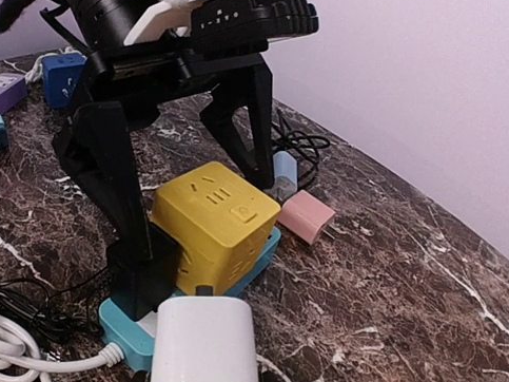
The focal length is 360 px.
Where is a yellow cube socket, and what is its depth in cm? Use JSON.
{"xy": [219, 216], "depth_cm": 20.4}
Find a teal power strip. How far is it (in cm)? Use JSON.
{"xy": [135, 336], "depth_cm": 20.3}
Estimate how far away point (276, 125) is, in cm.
52.0
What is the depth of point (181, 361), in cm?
7.8
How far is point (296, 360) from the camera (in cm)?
23.8
